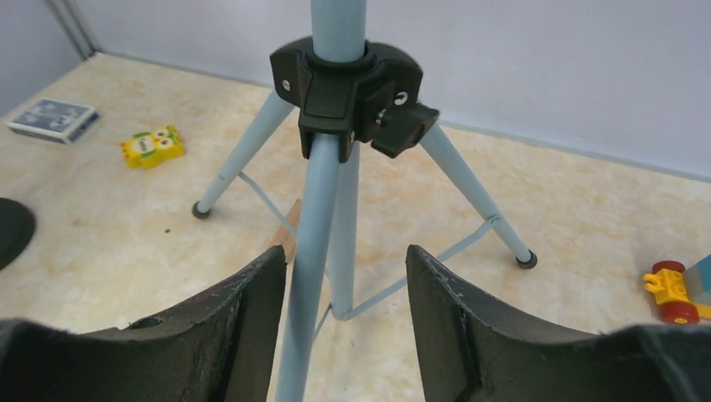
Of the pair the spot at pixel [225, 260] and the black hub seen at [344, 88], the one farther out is the spot at pixel [225, 260].
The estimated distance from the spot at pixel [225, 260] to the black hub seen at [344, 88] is 0.306 m.
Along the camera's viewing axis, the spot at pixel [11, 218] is 0.392 m out.
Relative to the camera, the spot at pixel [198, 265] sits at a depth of 0.378 m.
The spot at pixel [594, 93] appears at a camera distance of 0.475 m.
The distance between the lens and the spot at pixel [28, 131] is 0.482 m.
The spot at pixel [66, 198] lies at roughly 0.429 m from the camera.
